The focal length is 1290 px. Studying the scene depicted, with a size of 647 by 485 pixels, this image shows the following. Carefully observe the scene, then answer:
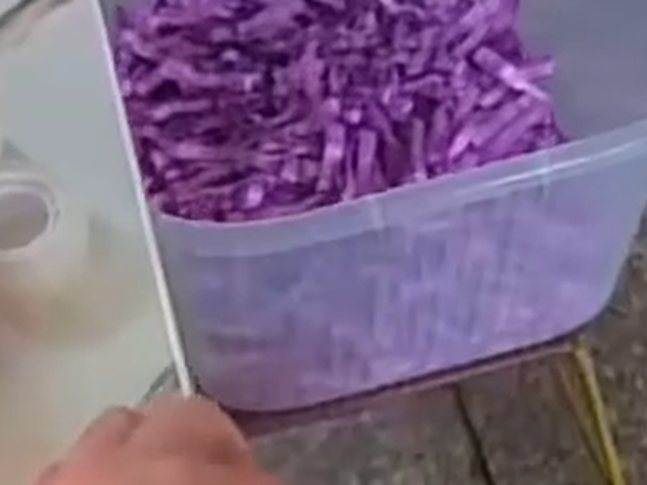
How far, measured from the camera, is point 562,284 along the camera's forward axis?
82.4cm

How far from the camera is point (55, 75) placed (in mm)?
491

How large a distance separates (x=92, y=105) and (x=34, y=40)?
1.84 inches

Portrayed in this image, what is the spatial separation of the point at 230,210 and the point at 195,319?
0.08 metres

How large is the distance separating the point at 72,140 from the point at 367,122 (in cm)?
41.7

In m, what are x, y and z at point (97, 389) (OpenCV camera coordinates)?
(-0.072, 0.046, 0.418)

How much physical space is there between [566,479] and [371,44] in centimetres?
47.6

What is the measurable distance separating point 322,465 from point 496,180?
1.980 feet

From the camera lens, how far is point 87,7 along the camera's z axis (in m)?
0.52

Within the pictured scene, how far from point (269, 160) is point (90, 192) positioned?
0.42 m

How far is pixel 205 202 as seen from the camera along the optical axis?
860 mm

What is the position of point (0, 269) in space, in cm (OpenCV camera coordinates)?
(-10.8, 0.8, 43.4)

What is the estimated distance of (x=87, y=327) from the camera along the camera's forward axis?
0.43 metres

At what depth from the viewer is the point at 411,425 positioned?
1.22 meters

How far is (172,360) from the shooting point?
1.386 feet

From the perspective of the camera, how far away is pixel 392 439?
3.990 feet

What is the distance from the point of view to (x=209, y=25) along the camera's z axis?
98.9 cm

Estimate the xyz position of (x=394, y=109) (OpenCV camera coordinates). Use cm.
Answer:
(4.8, -9.1, 87.2)
